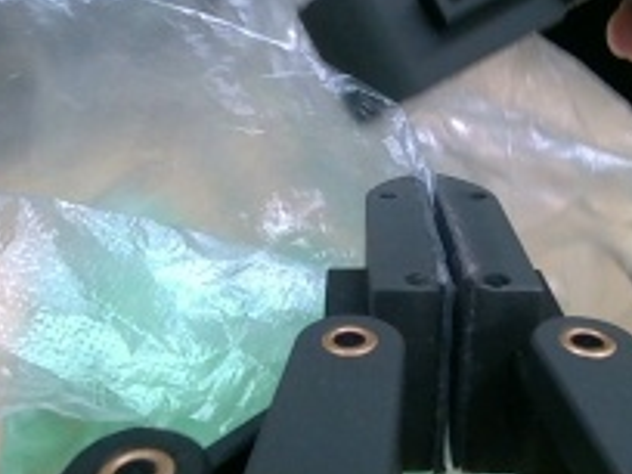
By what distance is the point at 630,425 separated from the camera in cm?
5.9

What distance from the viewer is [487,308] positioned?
0.259ft

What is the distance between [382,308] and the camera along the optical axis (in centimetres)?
8.1

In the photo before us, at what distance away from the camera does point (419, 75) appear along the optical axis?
10.7cm

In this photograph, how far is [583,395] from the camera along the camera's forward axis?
63mm

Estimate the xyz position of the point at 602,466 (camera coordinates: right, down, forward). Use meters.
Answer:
(0.024, 0.019, 0.056)

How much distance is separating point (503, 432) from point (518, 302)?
0.017 m

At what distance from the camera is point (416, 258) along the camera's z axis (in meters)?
0.087

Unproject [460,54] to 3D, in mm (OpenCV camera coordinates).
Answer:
(25, -32, 114)

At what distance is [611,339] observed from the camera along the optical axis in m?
0.071

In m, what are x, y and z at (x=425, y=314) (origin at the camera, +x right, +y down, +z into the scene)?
(0.013, 0.009, 0.080)

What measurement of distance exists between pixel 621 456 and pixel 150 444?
0.041m

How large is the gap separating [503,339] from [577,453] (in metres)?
0.021

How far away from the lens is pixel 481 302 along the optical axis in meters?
0.079

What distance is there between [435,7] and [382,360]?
6.7cm

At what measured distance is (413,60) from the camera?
4.35 inches
